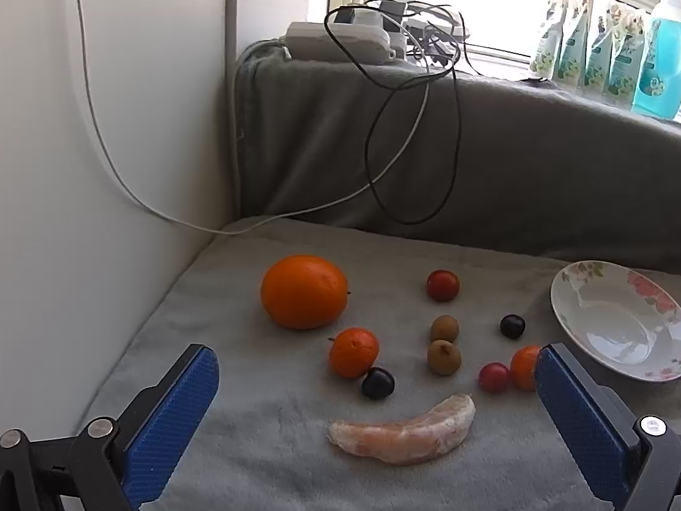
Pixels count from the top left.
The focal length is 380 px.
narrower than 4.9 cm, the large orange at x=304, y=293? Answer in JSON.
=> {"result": false}
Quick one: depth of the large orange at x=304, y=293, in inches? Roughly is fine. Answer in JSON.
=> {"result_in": 12}
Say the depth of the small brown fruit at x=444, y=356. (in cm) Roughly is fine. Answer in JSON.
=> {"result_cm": 28}
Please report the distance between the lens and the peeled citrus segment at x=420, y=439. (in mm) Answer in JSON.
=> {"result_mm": 215}
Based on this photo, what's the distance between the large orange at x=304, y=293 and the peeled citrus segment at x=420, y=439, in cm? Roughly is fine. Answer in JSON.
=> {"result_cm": 15}
